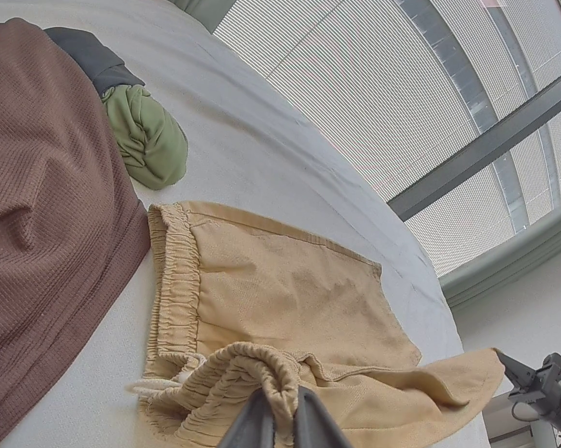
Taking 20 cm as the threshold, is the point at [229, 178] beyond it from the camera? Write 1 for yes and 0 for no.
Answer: 1
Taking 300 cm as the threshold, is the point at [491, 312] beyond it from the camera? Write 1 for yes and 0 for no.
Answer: 0
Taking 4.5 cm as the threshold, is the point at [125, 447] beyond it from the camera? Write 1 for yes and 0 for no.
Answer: 1
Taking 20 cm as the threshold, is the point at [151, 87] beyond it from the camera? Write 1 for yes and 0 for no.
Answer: 1
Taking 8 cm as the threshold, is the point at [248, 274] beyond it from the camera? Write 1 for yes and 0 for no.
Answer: 1
